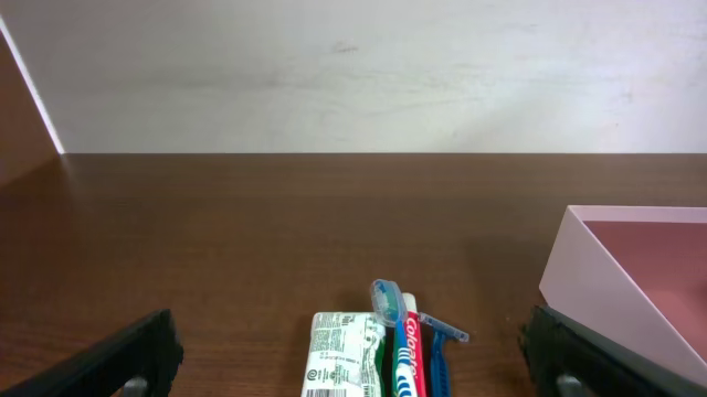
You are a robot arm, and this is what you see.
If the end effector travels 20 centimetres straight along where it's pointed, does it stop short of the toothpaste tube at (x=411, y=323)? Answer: No
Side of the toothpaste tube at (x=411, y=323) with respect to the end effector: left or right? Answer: right
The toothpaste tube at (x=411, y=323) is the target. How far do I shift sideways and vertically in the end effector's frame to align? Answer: 4.4 centimetres right / 13.6 centimetres down
